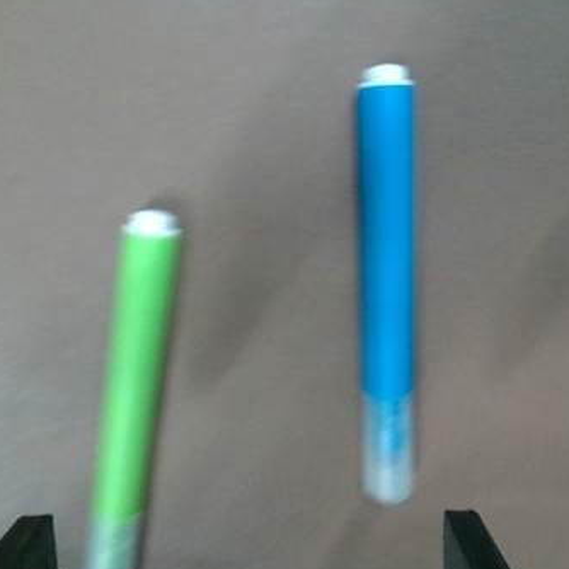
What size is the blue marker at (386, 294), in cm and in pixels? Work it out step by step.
Physical size ≈ 13.6 cm
Edges: (385, 65), (387, 503)
Size in the image = √((387 − 385)² + (503 − 65)²) = 438 px
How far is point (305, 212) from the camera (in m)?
0.20
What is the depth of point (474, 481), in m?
0.22
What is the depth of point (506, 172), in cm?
20.0
